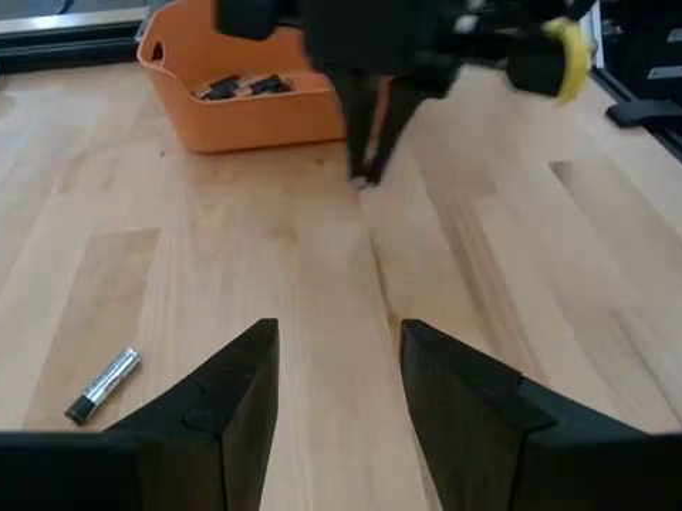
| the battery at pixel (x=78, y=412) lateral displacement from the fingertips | Left 118 millimetres |
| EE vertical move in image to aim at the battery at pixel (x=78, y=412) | Down |
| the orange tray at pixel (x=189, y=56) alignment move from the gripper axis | Left 114 millimetres; up 87 millimetres |
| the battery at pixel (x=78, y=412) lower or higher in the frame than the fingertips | Lower |
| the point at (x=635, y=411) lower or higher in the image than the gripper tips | Lower |
